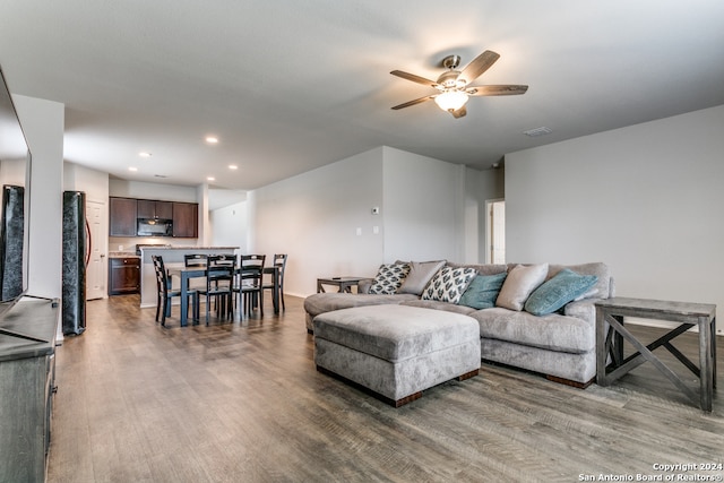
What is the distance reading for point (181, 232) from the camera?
29.3ft

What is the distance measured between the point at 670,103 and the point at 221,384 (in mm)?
5324

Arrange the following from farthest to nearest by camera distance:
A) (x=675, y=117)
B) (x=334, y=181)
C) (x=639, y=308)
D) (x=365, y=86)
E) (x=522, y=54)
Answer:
(x=334, y=181) > (x=675, y=117) > (x=365, y=86) > (x=522, y=54) > (x=639, y=308)

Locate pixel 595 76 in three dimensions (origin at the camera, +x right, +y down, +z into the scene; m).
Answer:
(2.18, -1.54, 3.34)

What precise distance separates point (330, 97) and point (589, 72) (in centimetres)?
247

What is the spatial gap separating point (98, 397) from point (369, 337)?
6.07 feet

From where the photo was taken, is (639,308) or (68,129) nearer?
(639,308)

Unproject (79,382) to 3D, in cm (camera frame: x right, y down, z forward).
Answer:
(-209, 104, 264)

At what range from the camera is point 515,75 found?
3.31 metres

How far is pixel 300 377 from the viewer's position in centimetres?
276

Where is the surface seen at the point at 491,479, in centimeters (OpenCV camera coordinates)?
(55, 101, 153)

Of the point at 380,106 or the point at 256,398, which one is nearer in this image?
the point at 256,398

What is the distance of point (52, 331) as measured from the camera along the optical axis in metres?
1.62

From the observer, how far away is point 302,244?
7430mm

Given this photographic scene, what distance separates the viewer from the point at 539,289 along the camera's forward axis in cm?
302

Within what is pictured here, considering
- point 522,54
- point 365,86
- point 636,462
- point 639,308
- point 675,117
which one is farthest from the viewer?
point 675,117

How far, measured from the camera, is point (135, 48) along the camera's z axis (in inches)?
112

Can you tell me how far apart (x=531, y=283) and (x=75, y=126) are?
572cm

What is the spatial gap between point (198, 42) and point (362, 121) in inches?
84.7

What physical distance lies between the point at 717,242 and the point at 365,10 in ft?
15.4

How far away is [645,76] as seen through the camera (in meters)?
3.35

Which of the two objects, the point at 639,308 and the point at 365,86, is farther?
the point at 365,86

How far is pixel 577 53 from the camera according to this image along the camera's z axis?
2.96 m
